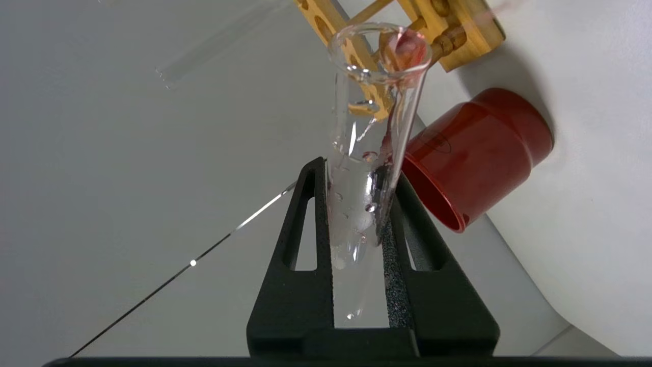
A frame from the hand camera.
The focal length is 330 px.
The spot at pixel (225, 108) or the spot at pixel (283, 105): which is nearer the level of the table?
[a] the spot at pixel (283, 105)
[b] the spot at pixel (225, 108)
a
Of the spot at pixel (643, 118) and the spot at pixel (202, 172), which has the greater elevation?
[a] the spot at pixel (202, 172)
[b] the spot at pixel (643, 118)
a
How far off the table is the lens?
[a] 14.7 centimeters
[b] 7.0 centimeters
a
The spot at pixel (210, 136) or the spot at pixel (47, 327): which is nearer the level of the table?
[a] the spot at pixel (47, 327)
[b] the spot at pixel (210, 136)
b
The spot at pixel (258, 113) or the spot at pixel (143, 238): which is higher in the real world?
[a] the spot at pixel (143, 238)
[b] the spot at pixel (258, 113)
a
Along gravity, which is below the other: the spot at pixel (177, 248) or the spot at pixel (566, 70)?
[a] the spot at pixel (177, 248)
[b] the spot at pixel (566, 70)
b
